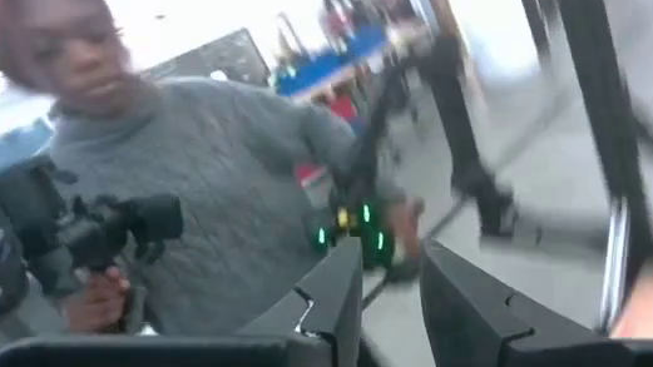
From the viewpoint of this photo, pixel (583, 211) is 1.98m away.
Of pixel (9, 148) and pixel (114, 182), nearest the camera position is pixel (114, 182).
Measured from the camera, pixel (209, 197) is 0.57m away.
As for pixel (316, 9) and pixel (98, 150), the farther away is pixel (316, 9).
